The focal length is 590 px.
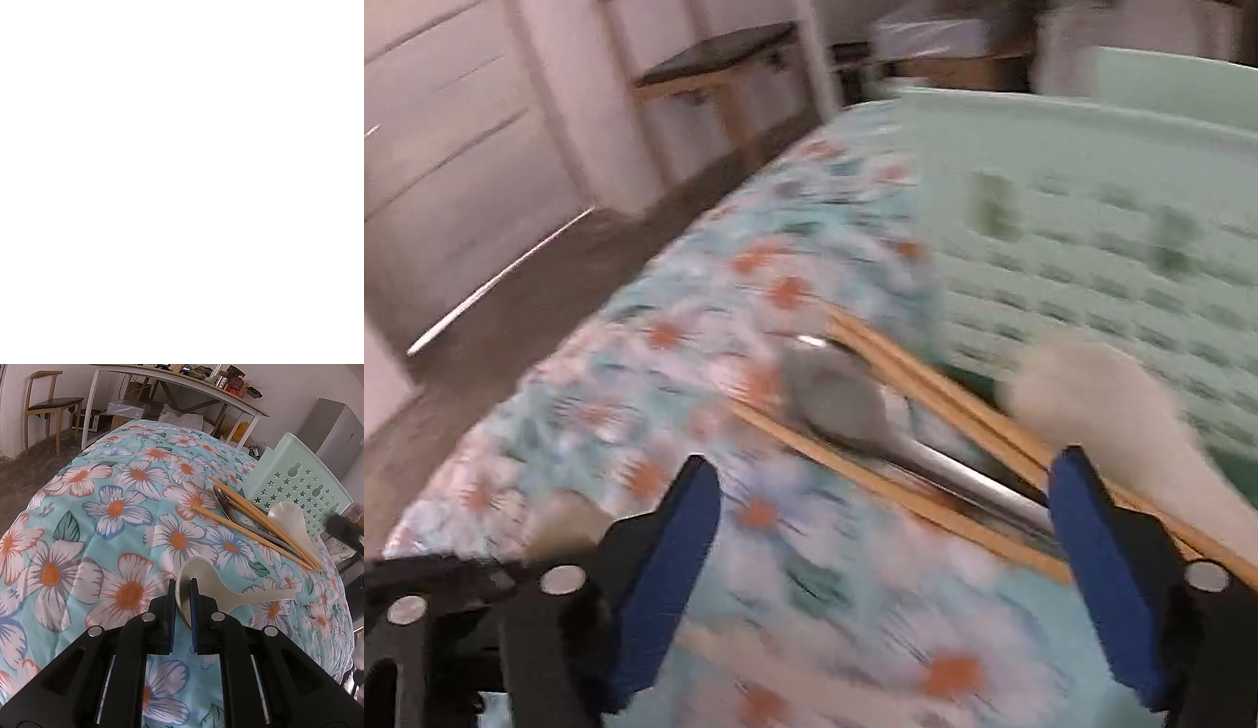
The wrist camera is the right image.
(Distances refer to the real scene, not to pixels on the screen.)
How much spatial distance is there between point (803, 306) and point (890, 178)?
13.9cm

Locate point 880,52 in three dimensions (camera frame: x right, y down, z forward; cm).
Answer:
(15.6, -76.0, 128.4)

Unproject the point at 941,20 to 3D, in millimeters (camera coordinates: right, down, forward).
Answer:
(288, -801, 1171)

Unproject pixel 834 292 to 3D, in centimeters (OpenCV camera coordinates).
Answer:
(1.2, -3.7, 30.6)

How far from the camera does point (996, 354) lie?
225 mm

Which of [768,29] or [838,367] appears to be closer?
[838,367]

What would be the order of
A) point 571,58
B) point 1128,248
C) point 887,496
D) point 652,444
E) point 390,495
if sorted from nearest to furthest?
point 1128,248 < point 887,496 < point 652,444 < point 390,495 < point 571,58

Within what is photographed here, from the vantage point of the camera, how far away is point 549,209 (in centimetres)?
169.8

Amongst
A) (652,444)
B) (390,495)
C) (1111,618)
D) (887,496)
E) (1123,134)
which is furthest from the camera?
(390,495)

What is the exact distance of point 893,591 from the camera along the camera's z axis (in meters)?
0.20

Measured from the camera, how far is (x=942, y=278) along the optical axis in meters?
0.22

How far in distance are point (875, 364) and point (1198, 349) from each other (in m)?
0.14

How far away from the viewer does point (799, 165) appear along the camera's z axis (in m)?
0.47

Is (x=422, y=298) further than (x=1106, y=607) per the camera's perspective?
Yes

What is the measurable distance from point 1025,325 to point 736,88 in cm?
127.8

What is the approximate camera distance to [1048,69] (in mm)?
1182

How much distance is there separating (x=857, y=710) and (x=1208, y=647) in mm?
142

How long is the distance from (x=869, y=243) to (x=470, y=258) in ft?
5.46

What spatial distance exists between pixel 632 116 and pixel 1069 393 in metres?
1.67

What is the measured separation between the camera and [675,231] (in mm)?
1524

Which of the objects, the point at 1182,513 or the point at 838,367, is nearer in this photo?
the point at 1182,513

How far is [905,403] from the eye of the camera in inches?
10.10

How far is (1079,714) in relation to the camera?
14.7 centimetres
